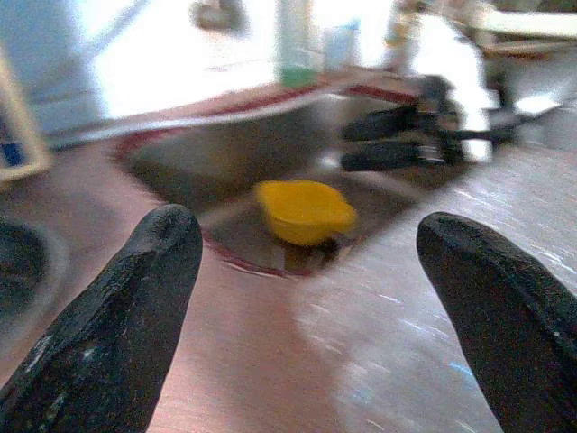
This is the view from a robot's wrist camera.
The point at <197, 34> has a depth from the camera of 19.8 in.
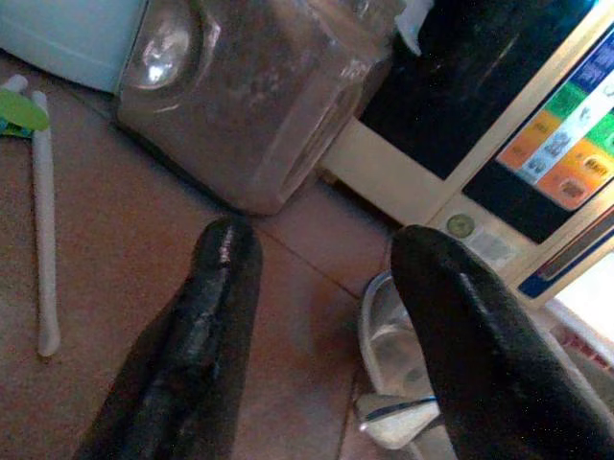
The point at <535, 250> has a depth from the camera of 11.1 in.
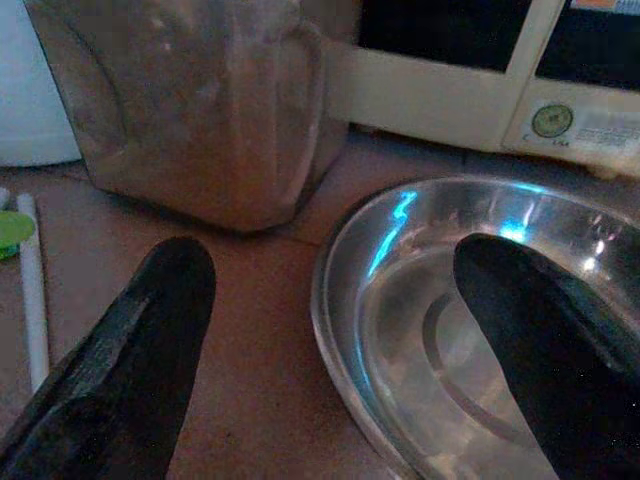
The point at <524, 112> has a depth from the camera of 8.4 in.
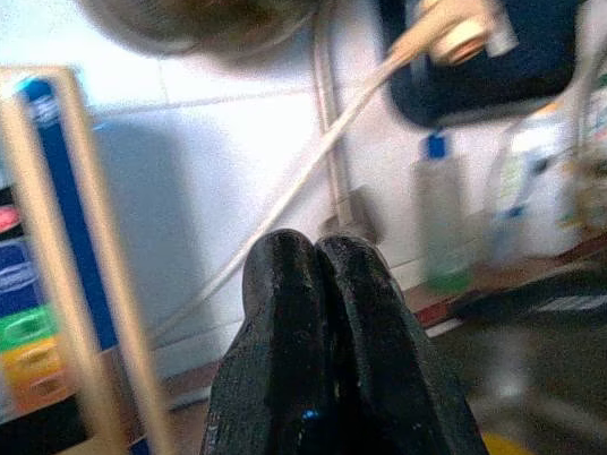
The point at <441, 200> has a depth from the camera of 22.4 in.
